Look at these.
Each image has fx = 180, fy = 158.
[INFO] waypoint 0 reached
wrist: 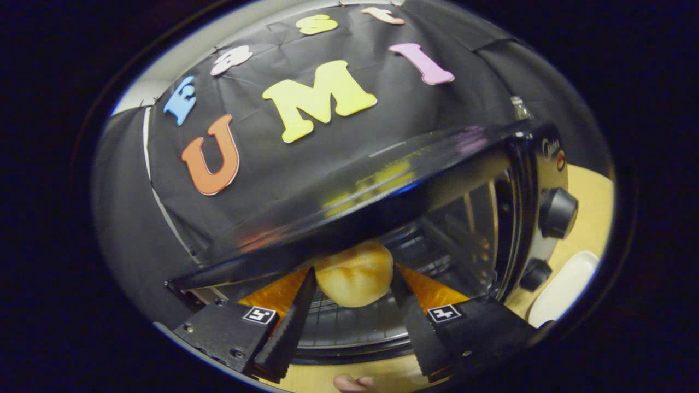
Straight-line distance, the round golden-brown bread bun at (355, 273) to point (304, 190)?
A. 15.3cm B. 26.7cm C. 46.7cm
C. 46.7cm
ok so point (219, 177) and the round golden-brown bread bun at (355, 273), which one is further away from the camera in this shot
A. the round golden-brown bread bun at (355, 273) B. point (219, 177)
B. point (219, 177)
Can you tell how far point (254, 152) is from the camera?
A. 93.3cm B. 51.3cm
B. 51.3cm
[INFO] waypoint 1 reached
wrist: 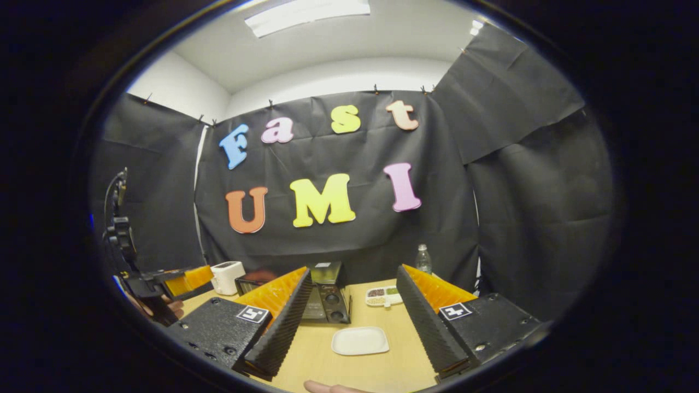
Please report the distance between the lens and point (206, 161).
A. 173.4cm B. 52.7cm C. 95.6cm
C. 95.6cm
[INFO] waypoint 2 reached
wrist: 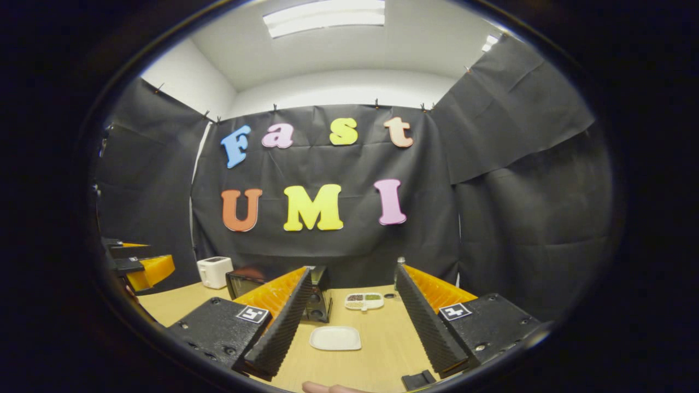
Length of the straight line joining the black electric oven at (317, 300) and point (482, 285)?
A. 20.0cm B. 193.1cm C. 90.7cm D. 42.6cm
C. 90.7cm
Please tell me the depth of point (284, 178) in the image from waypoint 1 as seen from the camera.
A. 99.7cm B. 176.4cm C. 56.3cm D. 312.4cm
A. 99.7cm
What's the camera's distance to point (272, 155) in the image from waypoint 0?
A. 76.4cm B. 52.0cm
B. 52.0cm
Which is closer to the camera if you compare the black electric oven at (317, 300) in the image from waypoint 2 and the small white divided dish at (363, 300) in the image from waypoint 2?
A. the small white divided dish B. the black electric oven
B. the black electric oven
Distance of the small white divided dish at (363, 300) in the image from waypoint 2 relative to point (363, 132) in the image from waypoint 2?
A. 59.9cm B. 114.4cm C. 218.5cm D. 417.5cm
B. 114.4cm
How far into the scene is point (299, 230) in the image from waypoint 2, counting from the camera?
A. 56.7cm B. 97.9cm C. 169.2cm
B. 97.9cm
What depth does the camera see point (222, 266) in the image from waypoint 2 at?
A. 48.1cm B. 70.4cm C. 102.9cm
B. 70.4cm
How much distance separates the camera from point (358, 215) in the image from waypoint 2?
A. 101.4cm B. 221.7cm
A. 101.4cm
